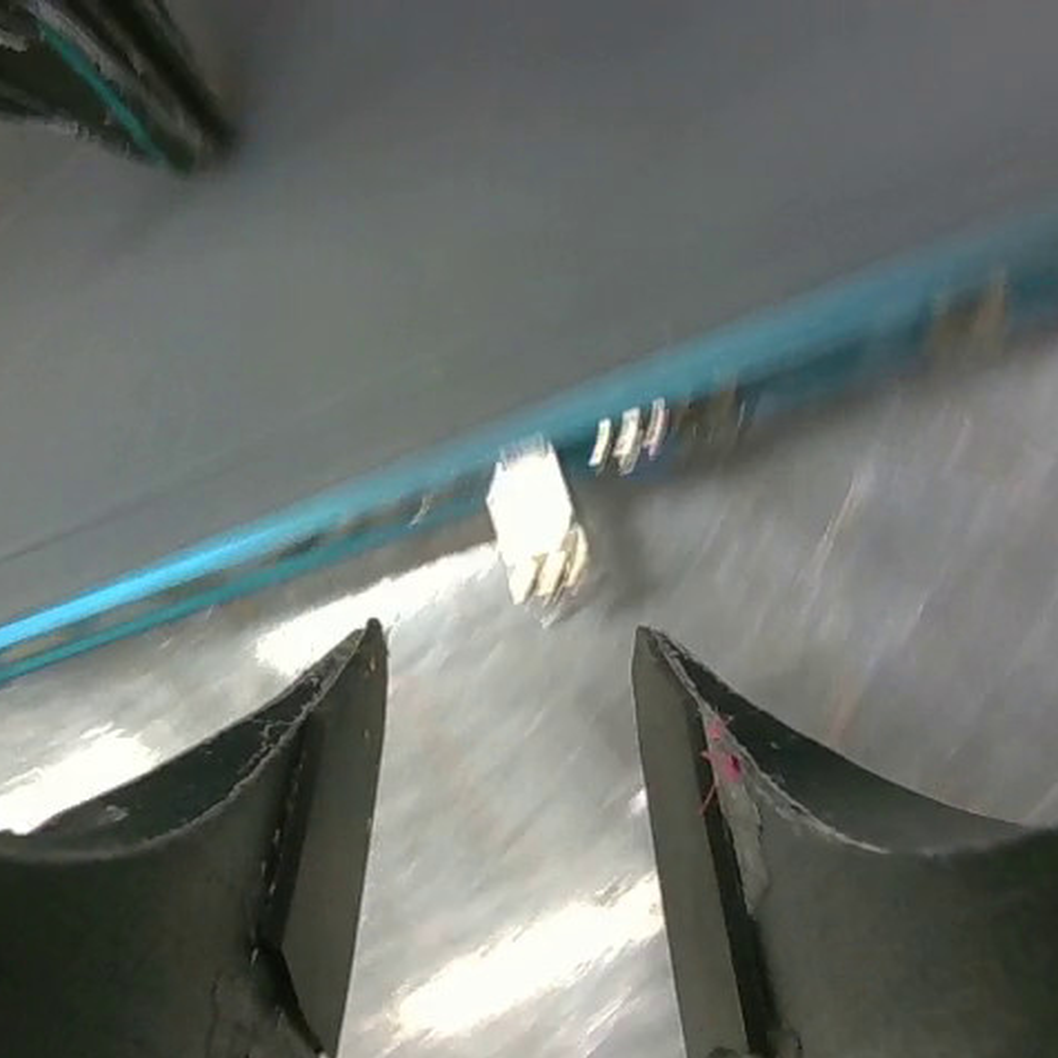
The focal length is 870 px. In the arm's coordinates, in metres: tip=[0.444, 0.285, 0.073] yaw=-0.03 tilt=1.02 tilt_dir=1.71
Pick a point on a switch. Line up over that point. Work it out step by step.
Switch: at (530, 510)
Spot straight below the gripper: (581, 655)
Error right in the image: about -0.002 m
Error up in the image: about 0.030 m
Image right, in the arm's axes = (cos(yaw), sin(yaw)) = (cos(-0.03), sin(-0.03)) = (1.000, -0.030)
Image up, in the arm's axes = (-sin(yaw), cos(yaw)) = (0.030, 1.000)
Move = error right * image right + error up * image up = -0.002 * (1.000, -0.030) + 0.030 * (0.030, 1.000) = (-0.001, 0.030) m
Target = tip + move = (0.444, 0.285) + (-0.001, 0.030) = (0.443, 0.315) m
Distance to move = sqrt((-0.001)^2 + 0.030^2) = 0.030 m
Lined up already (within 0.02 m)? 0.030 >= 0.02, so no
